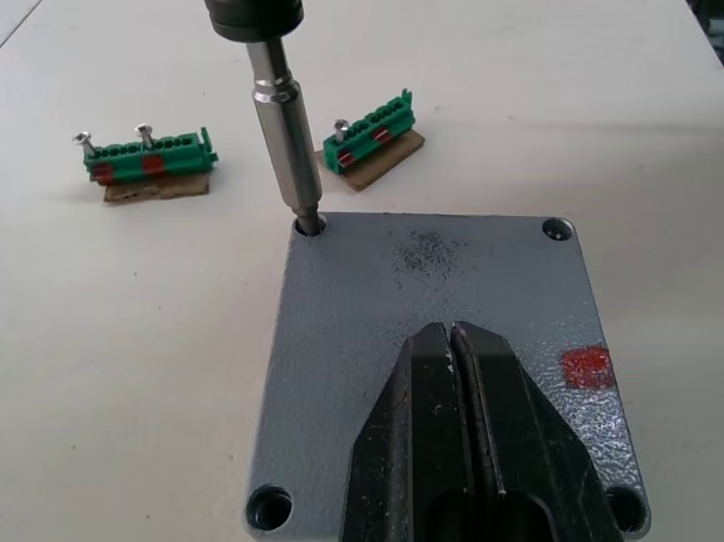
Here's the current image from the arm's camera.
[INFO] width of the green terminal block at (392, 119): 13 mm
